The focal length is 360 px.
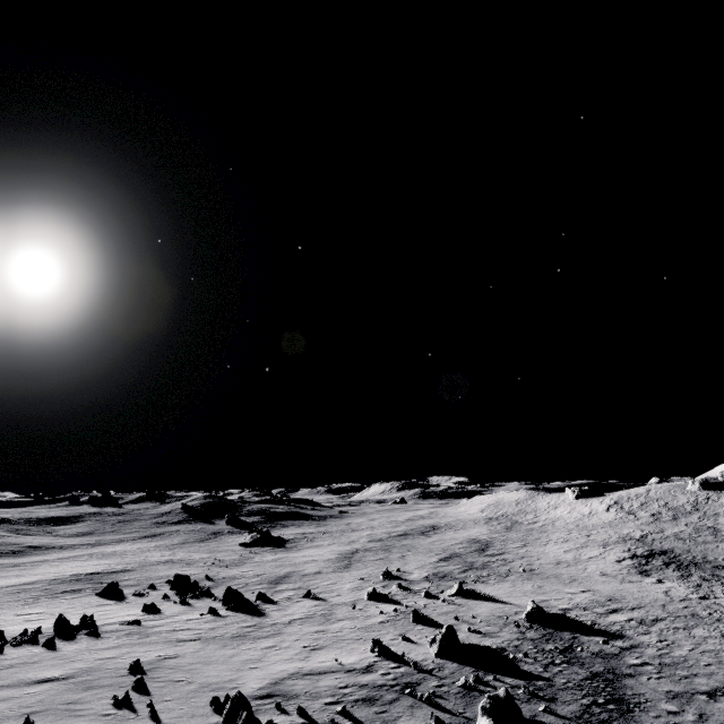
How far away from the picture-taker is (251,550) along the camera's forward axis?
5969cm

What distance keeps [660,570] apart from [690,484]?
43.0m

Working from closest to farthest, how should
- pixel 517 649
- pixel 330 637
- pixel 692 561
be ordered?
pixel 517 649 < pixel 330 637 < pixel 692 561

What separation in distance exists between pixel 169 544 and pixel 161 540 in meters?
8.29

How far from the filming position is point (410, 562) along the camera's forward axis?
42.2 metres

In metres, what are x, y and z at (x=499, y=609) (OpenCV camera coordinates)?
(9.25, 16.64, 24.38)

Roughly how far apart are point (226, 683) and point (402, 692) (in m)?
6.63

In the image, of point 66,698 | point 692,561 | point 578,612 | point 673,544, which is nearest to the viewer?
point 66,698

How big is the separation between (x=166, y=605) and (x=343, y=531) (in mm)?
54905

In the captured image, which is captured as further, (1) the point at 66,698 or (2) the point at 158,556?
(2) the point at 158,556

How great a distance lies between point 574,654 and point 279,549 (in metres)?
51.2

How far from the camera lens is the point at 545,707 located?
12664 mm

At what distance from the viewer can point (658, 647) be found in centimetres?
1798

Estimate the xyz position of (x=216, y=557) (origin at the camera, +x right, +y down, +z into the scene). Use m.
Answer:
(-21.14, 28.39, 52.66)

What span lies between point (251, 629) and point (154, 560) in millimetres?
39204

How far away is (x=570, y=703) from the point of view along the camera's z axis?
43.4 feet

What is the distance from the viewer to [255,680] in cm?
1408

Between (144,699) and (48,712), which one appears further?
(144,699)

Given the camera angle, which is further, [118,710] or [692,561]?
[692,561]

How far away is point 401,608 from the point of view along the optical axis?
25.3m

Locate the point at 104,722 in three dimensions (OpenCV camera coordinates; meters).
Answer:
(-7.46, 10.44, 10.49)

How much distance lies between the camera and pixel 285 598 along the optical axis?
29.1 metres

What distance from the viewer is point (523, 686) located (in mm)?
13992
